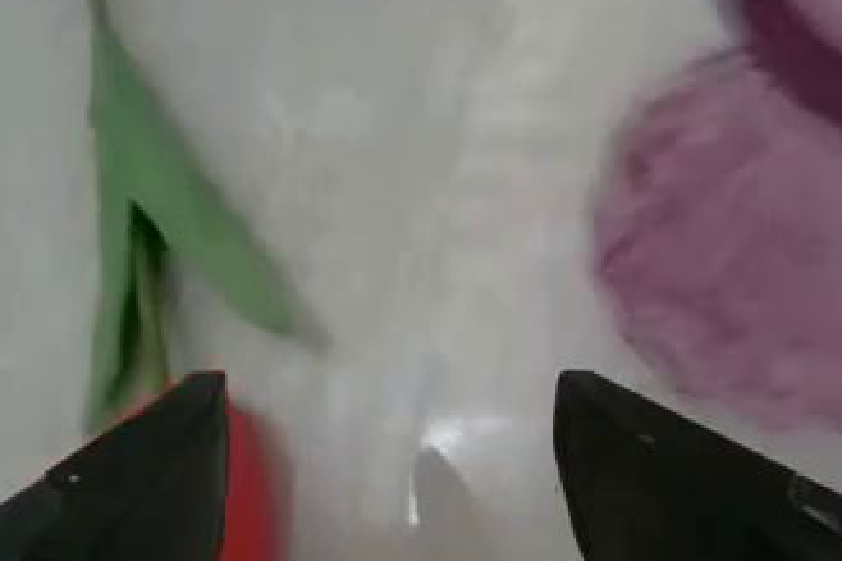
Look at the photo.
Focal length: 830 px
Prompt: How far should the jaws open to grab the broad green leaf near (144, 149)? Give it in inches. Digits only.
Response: 0.7

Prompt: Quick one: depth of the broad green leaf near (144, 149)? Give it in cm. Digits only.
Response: 21.0

